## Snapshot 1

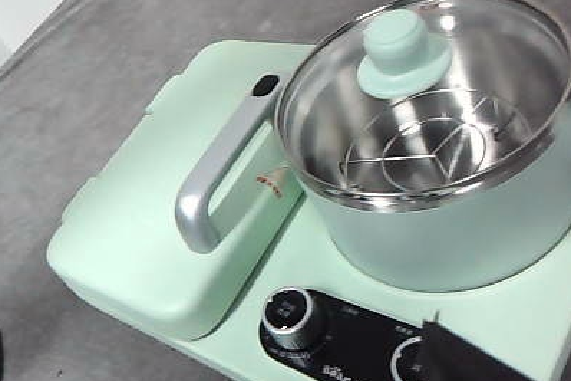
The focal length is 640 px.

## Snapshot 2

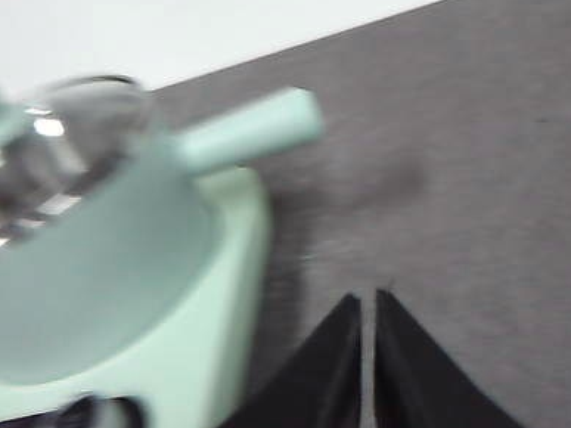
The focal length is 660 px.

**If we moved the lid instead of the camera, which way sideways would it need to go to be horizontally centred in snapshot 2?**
right

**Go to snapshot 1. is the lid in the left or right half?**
right

